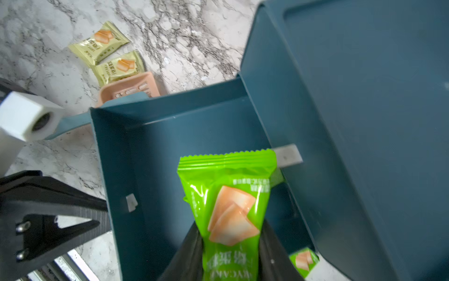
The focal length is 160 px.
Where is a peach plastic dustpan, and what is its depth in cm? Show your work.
Pixel: (141, 82)
Edges: (99, 93), (155, 83)
Span in pixels = sqrt((155 - 99)**2 + (93 - 83)**2) = 57 px
Actual span ~ 9.6 cm
Depth = focal length * actual span / span in pixels = 160 * 9.6 / 57 = 26.9 cm
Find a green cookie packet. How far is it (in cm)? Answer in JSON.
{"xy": [225, 182], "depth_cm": 7.3}
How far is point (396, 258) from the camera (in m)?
0.077
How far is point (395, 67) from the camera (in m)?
0.101
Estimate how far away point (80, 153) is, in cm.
27.0
